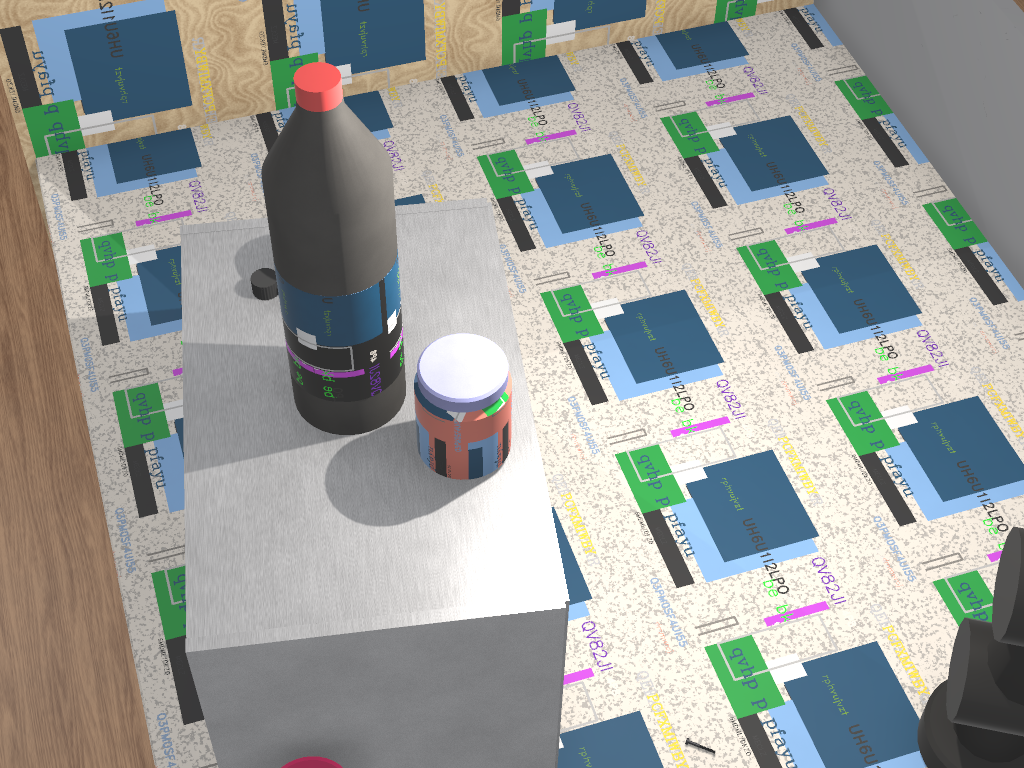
[request] Report the depth value at the jar at column 463, row 406.
A) 1.1 m
B) 0.7 m
[reply] A) 1.1 m
[request] Report the depth value at the bottle at column 336, row 260.
A) 2.0 m
B) 1.1 m
[reply] B) 1.1 m
[request] Report the depth value at point column 358, row 265.
A) 1.8 m
B) 3.0 m
C) 1.1 m
D) 0.6 m
[reply] C) 1.1 m
